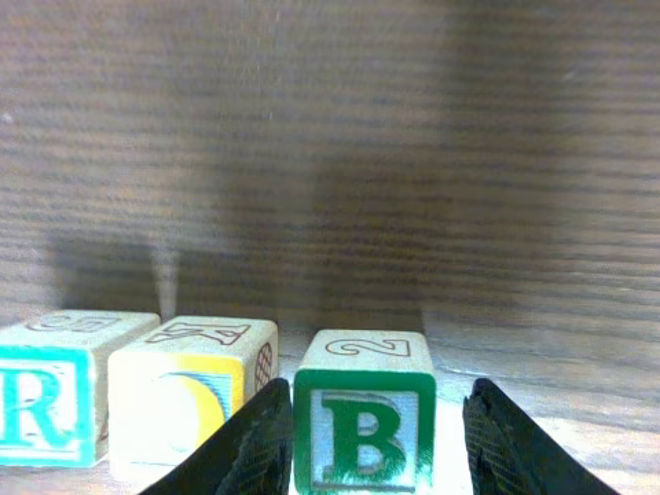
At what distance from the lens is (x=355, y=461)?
94mm

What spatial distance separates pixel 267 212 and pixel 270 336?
3.3 cm

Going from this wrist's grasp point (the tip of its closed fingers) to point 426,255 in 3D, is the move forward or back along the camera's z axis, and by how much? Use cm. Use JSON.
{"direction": "forward", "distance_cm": 2.3}

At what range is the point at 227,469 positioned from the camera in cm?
6.3

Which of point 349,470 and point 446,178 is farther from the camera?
point 446,178

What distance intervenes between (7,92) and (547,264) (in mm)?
153

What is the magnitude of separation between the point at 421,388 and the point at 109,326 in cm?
7.8

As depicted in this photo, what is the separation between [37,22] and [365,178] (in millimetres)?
96

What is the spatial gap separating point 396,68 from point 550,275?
68mm

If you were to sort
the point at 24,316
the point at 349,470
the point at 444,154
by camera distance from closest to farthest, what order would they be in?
the point at 349,470 < the point at 444,154 < the point at 24,316

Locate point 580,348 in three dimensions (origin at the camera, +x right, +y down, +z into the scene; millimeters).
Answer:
(68, 28, 115)

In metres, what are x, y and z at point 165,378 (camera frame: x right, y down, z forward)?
(-0.035, 0.028, 0.099)

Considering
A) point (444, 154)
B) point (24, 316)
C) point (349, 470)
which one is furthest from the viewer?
point (24, 316)

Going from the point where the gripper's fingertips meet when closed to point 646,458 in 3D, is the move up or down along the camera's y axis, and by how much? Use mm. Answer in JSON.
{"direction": "down", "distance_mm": 25}

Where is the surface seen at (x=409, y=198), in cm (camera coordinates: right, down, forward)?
(2.1, -1.3, 11.7)

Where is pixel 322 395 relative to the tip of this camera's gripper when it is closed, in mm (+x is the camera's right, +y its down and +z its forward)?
(-10, -3, -1)

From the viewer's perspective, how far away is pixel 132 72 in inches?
4.87

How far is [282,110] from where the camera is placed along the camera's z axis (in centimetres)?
11.9

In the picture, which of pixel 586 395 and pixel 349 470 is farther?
pixel 586 395

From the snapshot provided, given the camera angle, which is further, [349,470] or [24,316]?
[24,316]

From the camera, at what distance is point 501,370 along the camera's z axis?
119mm

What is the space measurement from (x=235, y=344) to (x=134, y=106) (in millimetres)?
70

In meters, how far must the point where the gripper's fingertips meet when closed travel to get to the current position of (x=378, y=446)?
0.008

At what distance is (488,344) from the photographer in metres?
0.118

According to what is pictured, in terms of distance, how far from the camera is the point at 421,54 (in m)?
0.113

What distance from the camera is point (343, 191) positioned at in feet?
0.392

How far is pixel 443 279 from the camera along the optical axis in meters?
0.118
